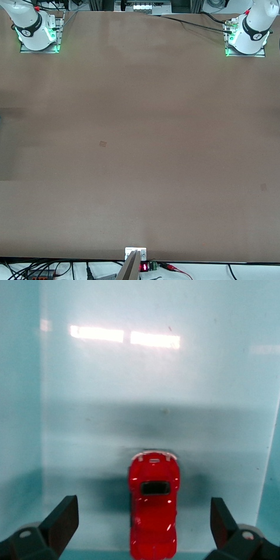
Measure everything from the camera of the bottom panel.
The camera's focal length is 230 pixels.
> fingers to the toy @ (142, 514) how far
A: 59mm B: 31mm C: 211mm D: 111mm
B
